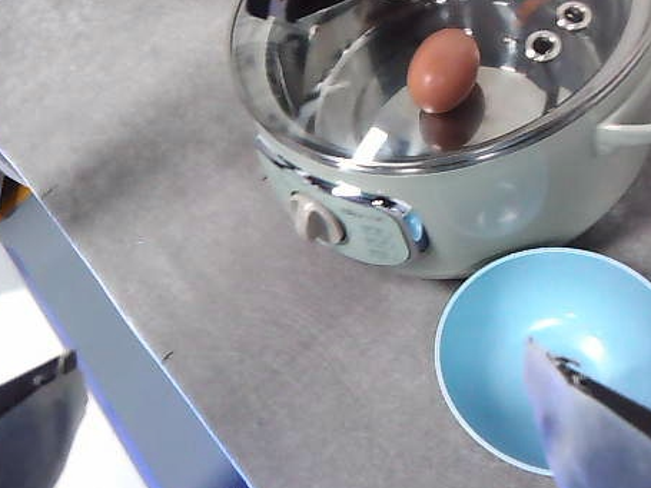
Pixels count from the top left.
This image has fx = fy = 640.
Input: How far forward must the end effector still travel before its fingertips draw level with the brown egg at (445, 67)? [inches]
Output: 11.6 inches
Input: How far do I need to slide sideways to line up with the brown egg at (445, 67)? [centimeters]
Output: 8.4 centimeters right
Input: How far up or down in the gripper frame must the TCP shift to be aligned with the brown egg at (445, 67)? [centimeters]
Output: 3.0 centimeters up
